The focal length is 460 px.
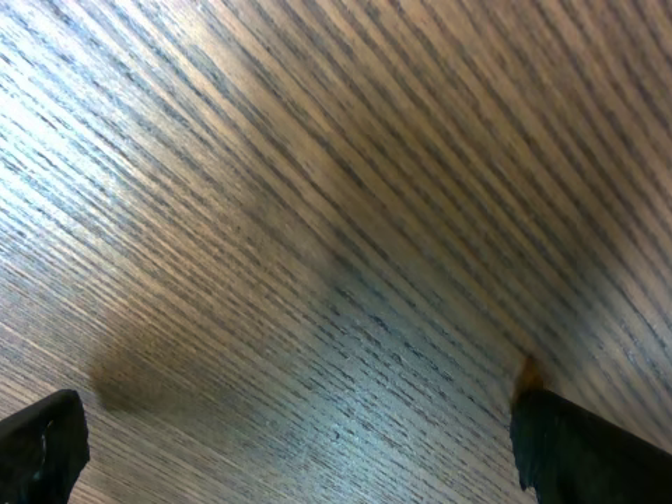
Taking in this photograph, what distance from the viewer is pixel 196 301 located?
89 mm

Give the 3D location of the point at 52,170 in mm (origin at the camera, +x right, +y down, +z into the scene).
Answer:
(-50, -14, 76)

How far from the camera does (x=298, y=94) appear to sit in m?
0.071

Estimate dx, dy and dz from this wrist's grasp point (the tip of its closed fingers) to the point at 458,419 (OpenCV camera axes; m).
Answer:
(0.034, 0.004, 0.009)

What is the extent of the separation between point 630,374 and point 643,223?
0.036 m

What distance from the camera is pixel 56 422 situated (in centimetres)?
8.2

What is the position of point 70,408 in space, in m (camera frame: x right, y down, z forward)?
(-0.053, 0.031, 0.087)

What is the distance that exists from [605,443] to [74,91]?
0.336 ft

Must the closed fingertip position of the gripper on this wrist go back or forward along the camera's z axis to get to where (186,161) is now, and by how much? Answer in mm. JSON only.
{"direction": "back", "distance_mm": 19}

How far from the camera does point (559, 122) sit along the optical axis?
7.4 cm

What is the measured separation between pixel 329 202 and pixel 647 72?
0.171ft

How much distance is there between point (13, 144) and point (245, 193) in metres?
0.040

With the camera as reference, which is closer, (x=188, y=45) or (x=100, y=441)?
(x=188, y=45)

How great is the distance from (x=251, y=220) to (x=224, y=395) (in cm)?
4.4

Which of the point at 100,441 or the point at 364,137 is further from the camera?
the point at 100,441

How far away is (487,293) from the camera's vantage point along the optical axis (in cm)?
8.8

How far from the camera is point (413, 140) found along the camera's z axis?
7.5cm

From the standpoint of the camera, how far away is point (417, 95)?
0.071 m

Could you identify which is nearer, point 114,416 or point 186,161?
point 186,161

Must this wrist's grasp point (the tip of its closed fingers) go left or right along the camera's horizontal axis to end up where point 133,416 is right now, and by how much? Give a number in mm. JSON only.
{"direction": "left", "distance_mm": 41}

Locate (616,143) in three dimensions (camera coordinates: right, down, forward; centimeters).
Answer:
(4.5, -1.7, 7.5)

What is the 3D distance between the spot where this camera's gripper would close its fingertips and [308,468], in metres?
0.025

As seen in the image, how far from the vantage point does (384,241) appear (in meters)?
0.083

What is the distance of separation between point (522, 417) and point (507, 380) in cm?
1.1

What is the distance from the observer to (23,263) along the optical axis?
0.278 feet
